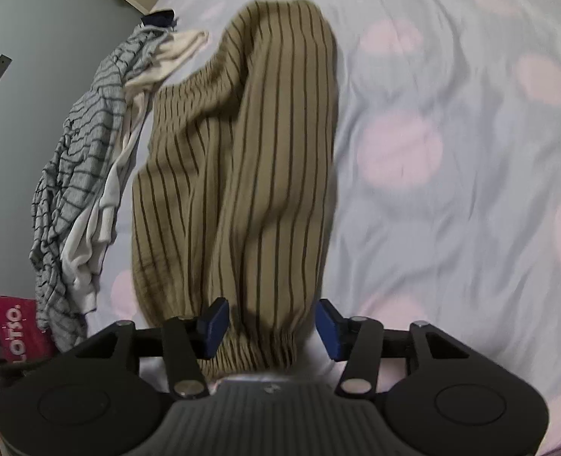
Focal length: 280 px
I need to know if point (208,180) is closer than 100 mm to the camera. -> nope
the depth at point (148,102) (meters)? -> Close to 0.428 m.
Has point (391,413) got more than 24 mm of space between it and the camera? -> yep
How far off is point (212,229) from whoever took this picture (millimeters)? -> Depth: 238 mm.
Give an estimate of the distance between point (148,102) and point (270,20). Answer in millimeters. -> About 287 mm apart.
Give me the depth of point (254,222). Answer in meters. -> Depth: 0.201 m.
